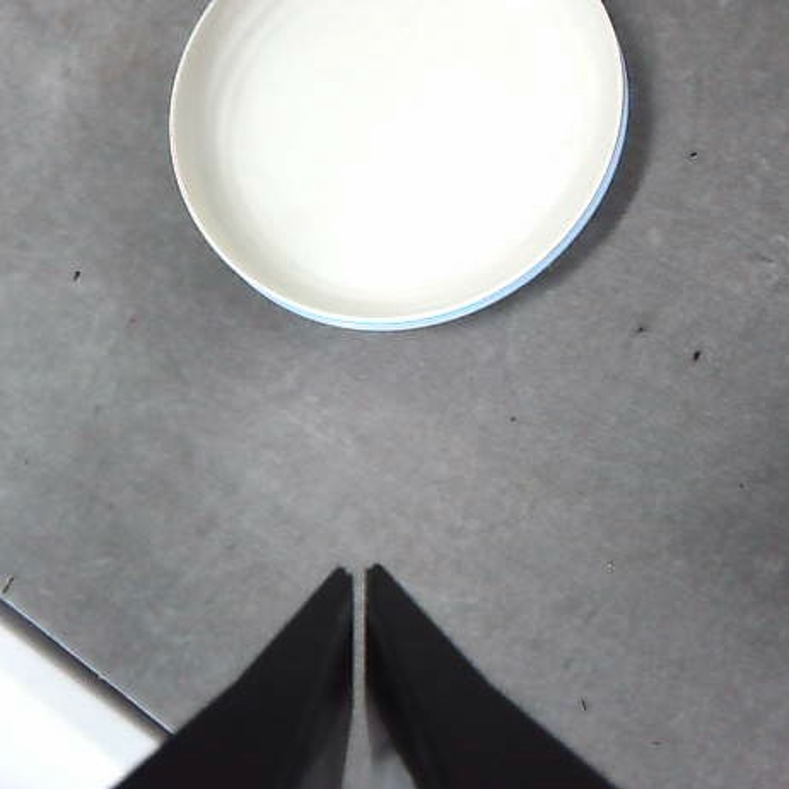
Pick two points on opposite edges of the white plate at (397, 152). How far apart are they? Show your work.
Physical size ~ 20.4 cm
Edges: (173, 165), (617, 165)
Size in pixels = 617 - 173 = 444 px
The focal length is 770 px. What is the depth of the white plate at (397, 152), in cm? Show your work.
Distance = focal length * physical size / size in pixels = 770 * 20.4 / 444 = 35.4 cm
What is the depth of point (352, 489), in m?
0.341
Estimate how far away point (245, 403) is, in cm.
36.4
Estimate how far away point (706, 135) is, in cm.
33.8
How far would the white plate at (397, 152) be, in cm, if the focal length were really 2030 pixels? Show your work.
Distance = focal length * physical size / size in pixels = 2030 * 20.4 / 444 = 93.3 cm
